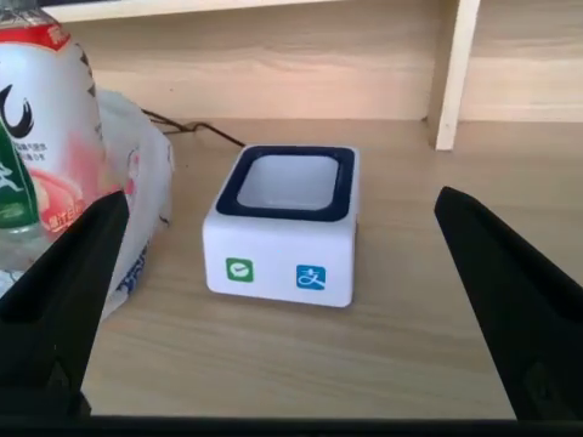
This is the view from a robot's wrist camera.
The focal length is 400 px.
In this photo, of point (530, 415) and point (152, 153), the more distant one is point (152, 153).
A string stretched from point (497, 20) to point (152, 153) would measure 42.1 centimetres.
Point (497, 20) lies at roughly 47.5 centimetres from the camera.
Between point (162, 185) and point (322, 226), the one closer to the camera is point (322, 226).
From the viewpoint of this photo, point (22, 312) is 7.1 centimetres away.
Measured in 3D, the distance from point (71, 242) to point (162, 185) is 23.9 centimetres.
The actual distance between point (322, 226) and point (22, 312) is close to 18.9 centimetres.
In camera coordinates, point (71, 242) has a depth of 8.7 centimetres.
